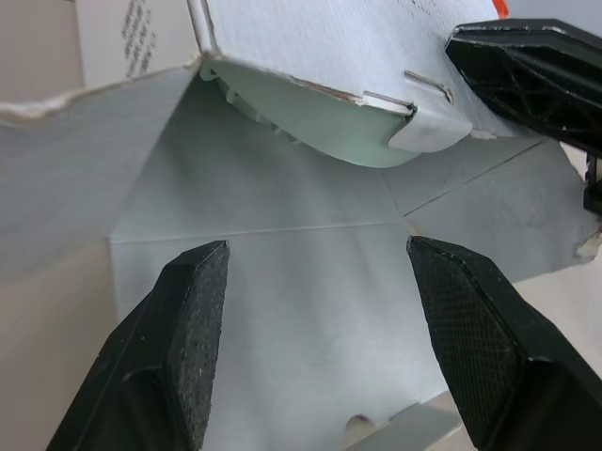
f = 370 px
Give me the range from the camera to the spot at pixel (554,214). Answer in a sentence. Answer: The spot at pixel (554,214) has a depth from the camera of 163 mm.
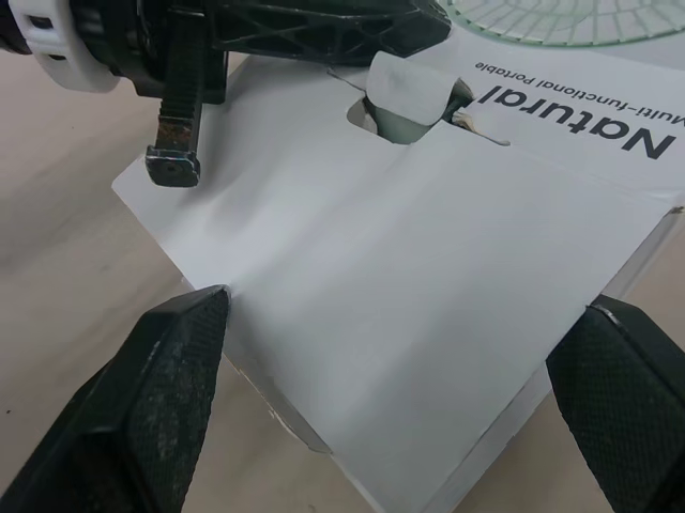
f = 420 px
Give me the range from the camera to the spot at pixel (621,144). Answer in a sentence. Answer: The spot at pixel (621,144) has a depth from the camera of 97 mm.
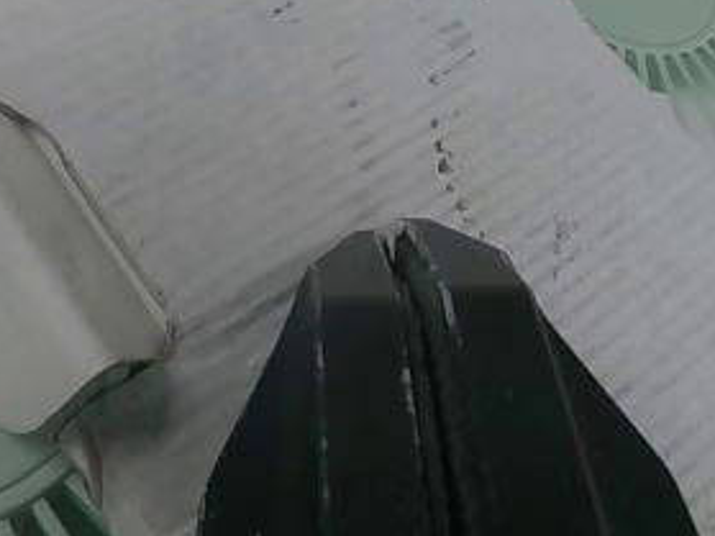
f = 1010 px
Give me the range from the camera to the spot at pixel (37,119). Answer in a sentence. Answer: The spot at pixel (37,119) has a depth from the camera of 97 mm.
